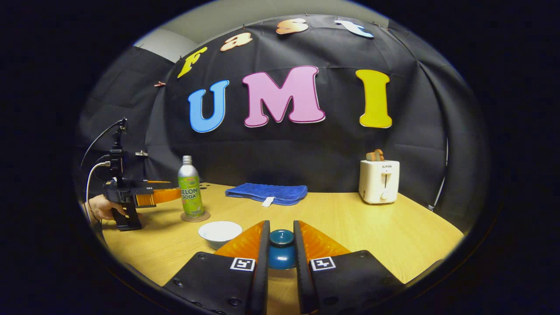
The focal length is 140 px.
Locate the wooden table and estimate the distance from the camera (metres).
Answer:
(371,231), 0.240 metres

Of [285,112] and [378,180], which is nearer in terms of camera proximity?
[378,180]

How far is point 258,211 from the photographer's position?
17.64 inches

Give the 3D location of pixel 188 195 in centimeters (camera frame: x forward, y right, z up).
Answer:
(31.8, -25.8, -10.8)

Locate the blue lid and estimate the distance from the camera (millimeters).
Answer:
[281, 251], 91 millimeters

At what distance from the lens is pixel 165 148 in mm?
852

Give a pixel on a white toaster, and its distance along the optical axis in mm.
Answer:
(378, 180), 372 mm

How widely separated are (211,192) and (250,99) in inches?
23.64

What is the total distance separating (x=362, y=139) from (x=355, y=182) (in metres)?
0.229

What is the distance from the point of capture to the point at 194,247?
0.635ft

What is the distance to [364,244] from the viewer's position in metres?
0.199

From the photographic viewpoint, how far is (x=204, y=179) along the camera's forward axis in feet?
2.865

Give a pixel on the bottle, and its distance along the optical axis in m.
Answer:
(190, 192), 0.325 m

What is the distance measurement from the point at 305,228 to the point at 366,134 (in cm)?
56.8

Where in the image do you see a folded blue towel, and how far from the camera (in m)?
(267, 193), 0.613 m

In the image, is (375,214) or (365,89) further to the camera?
(365,89)

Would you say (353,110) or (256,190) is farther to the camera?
(256,190)

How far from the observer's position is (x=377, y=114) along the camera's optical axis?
46.1cm

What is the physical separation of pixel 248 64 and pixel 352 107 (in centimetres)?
61.1

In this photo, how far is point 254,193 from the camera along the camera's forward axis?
2.072 feet

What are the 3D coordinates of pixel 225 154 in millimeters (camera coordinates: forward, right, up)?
(763, -322, 46)

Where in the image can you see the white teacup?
(220, 231)

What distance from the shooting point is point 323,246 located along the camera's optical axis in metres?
0.083
